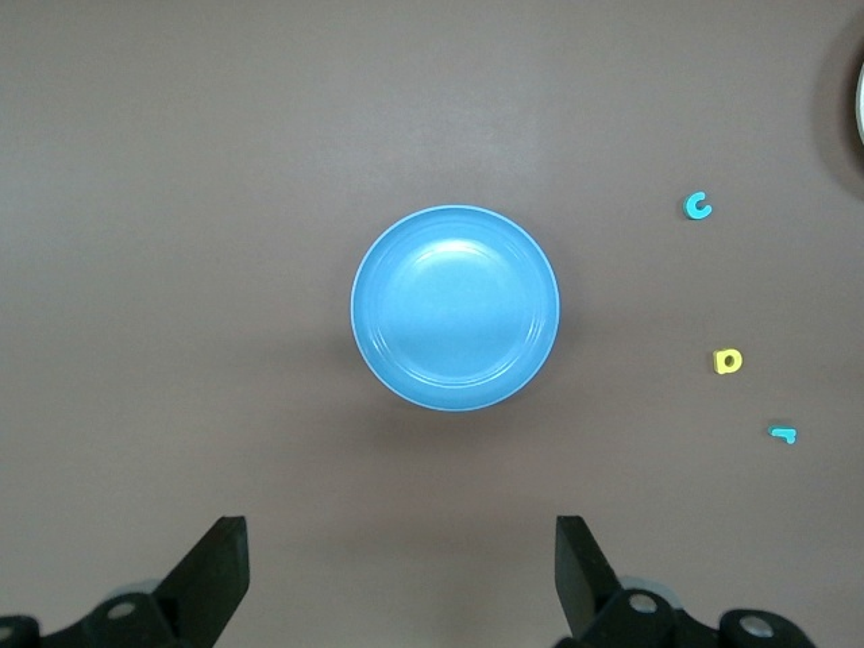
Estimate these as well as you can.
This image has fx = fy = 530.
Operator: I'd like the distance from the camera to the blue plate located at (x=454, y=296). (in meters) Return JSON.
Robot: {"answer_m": 0.513}
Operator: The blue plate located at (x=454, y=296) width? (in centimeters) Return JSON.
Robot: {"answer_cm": 19.7}
